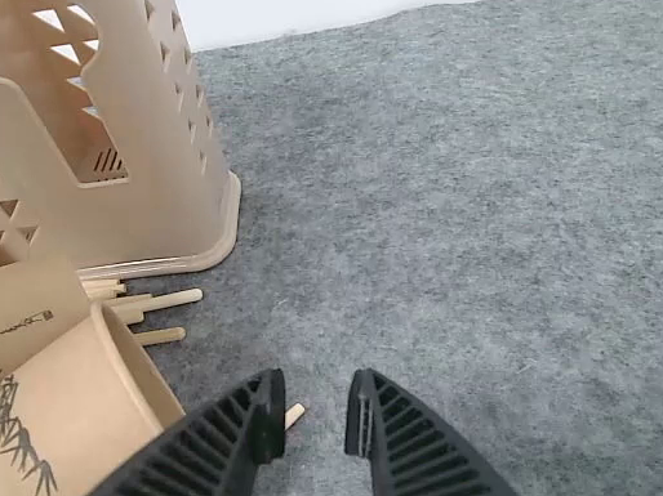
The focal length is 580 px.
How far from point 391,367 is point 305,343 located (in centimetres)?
3.8

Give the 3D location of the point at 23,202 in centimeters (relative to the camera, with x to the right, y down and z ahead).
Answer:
(-12.9, -1.9, 24.5)

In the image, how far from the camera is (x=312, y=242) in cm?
27.9

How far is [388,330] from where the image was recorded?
23.8 centimetres

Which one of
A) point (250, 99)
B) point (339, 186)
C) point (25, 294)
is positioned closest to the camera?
point (25, 294)

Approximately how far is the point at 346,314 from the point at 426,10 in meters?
0.27

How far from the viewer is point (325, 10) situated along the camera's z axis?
435mm

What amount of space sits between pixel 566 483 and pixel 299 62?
310 millimetres

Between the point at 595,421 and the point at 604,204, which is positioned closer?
the point at 595,421

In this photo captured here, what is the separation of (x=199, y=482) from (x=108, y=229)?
0.19m

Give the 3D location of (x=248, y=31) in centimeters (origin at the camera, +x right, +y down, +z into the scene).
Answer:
(-6.2, -16.1, 44.1)

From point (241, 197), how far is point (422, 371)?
0.14 m

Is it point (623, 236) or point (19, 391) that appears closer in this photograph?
point (19, 391)

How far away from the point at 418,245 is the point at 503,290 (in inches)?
1.76

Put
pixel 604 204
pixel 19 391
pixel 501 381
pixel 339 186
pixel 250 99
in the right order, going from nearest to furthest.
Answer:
1. pixel 19 391
2. pixel 501 381
3. pixel 604 204
4. pixel 339 186
5. pixel 250 99

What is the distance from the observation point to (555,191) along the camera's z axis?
0.28 meters

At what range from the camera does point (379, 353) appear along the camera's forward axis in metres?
0.23

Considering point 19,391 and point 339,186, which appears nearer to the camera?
point 19,391

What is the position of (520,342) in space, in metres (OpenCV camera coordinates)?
(0.073, 0.037, 0.225)

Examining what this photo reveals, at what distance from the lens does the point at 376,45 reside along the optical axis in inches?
15.72

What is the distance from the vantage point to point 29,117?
0.703 feet

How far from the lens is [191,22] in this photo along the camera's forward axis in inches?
17.05

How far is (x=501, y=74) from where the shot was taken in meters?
0.35
